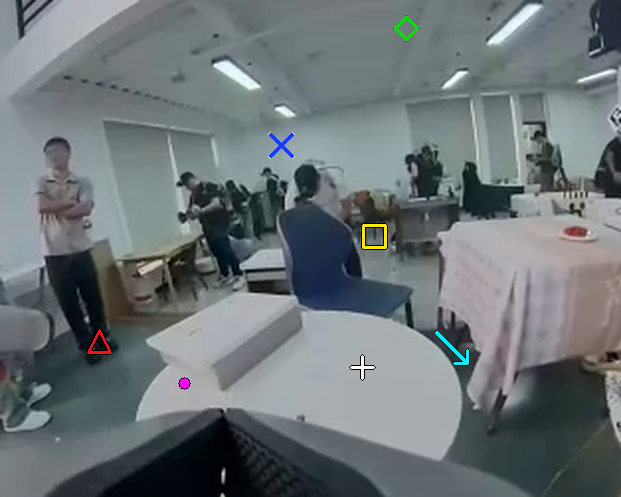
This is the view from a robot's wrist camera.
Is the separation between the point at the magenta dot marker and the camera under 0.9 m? yes
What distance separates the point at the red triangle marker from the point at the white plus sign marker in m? 2.24
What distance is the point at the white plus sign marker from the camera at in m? 0.46
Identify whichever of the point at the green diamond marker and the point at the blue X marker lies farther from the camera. point at the blue X marker
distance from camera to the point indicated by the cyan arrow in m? 1.55
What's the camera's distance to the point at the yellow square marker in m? 5.38
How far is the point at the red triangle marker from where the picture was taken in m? 1.85
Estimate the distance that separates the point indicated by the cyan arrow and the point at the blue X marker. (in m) 4.90
